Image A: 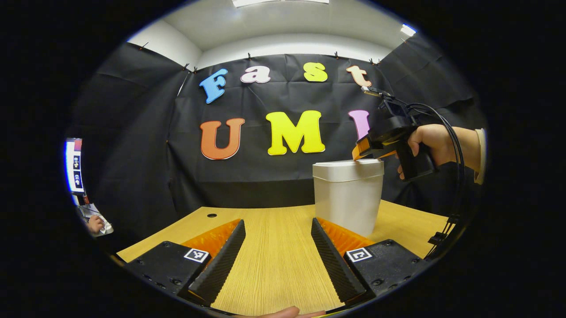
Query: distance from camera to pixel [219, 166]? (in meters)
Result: Roughly 0.745 m.
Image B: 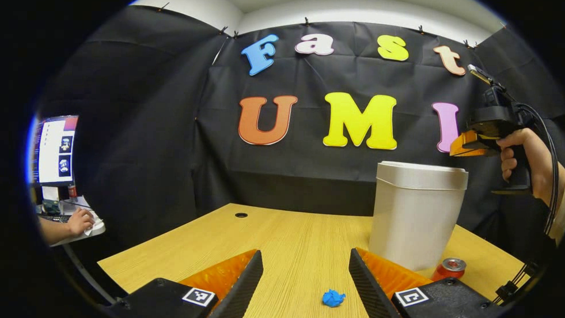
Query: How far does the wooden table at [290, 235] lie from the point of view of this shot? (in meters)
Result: Roughly 0.518 m from the viewpoint.
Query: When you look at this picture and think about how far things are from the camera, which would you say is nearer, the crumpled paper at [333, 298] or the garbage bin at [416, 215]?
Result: the crumpled paper
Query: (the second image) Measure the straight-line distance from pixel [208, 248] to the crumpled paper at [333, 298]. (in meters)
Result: My estimate is 0.339 m.
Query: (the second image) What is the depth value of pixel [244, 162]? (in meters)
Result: Depth: 0.839 m.
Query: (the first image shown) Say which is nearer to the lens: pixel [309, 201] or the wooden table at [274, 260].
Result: It's the wooden table at [274, 260].
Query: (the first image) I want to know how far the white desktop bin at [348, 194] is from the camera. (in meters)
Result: That's 0.305 m.
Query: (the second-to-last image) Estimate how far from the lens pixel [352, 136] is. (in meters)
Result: Pixel [352, 136] sits about 0.798 m away.
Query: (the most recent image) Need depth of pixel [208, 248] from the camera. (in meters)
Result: Roughly 0.402 m.
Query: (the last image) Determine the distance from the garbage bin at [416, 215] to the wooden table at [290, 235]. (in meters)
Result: The distance is about 0.375 m.
